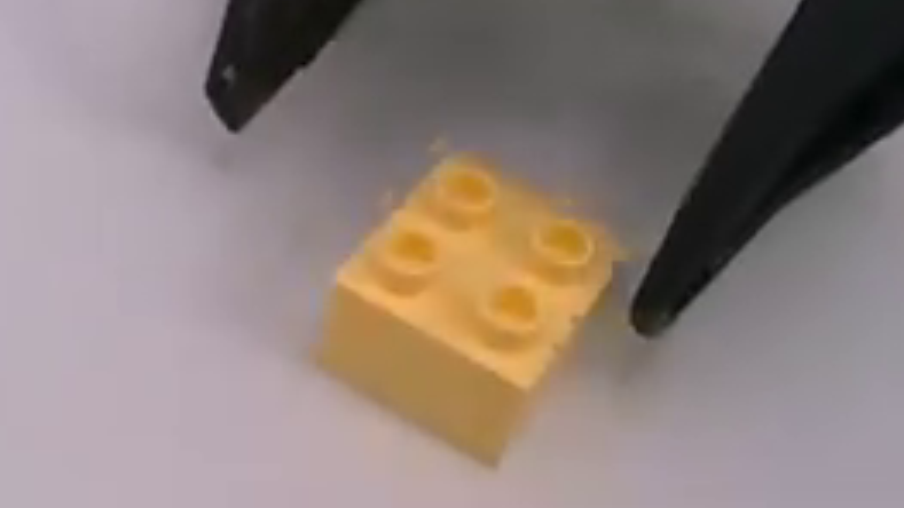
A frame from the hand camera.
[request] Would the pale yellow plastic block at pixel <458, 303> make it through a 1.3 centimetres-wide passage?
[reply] no
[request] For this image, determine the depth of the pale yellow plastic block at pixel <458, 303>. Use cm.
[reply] 18.8
